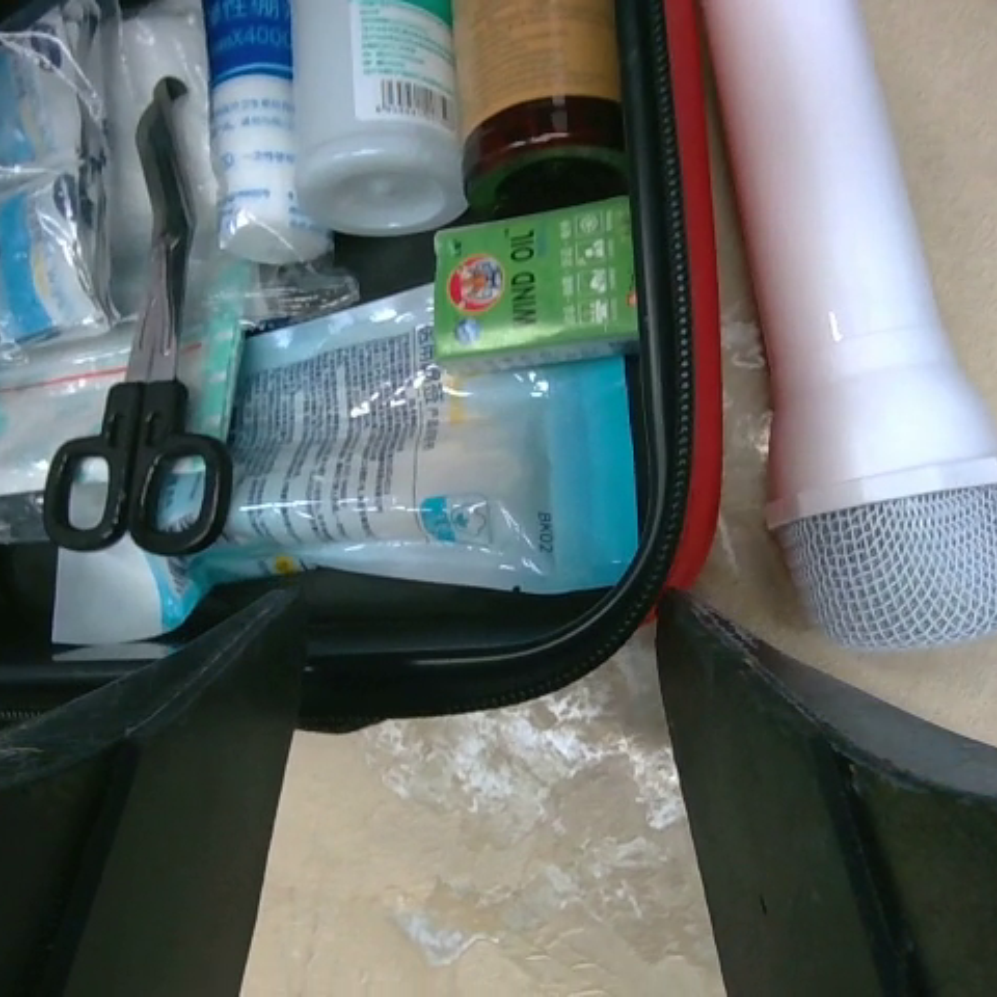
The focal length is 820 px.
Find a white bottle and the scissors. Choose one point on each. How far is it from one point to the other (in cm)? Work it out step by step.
White bottle: at (376, 102), depth ≈ 19.2 cm
Scissors: at (142, 441), depth ≈ 22.0 cm
Offset across the image ≈ 10.2 cm
Depth offset = 22.0 - 19.2 = 2.8 cm
Straight-line distance = √(offset across the image² + depth offset²) = √(10.2² + 2.8²) = 10.6 cm
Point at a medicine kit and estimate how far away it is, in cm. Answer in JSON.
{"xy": [478, 493], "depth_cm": 20.1}
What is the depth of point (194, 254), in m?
0.234
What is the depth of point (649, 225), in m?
0.138
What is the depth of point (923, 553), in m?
0.152
